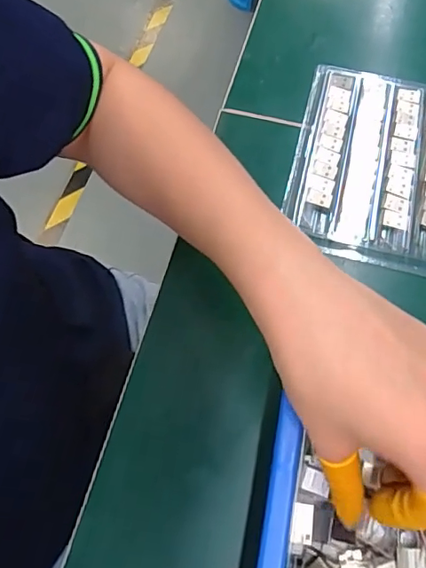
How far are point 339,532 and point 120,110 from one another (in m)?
0.264

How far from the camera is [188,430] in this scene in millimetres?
336

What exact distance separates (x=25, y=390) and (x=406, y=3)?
0.446m

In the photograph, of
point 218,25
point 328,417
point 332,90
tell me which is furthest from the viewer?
point 218,25

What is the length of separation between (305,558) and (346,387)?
0.116m

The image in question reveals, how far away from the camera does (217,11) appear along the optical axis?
1.775 m

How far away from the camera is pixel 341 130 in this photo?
37.7 centimetres

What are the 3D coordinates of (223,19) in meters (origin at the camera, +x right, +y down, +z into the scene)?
(0.035, -1.017, 1.789)

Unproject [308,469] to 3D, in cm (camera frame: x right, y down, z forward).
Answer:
(5.5, 9.7, 30.9)

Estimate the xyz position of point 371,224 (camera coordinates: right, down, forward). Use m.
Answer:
(0.114, -0.044, 0.353)

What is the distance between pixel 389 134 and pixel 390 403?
234 millimetres

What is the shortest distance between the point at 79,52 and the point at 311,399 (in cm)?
23.3

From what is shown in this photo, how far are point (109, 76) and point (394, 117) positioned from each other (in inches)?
8.69

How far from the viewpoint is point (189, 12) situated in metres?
1.824

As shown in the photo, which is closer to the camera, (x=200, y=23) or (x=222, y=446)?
(x=222, y=446)

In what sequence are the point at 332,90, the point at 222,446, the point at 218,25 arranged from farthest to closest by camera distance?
the point at 218,25 > the point at 332,90 > the point at 222,446

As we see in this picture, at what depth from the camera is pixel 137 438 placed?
0.335m

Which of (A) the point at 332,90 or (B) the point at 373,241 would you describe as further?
(A) the point at 332,90

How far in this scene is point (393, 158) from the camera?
36.7 centimetres

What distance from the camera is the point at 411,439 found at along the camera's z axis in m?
0.218

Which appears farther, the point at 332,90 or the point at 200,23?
the point at 200,23

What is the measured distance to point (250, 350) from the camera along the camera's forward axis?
13.65 inches

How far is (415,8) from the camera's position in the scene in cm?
42.5
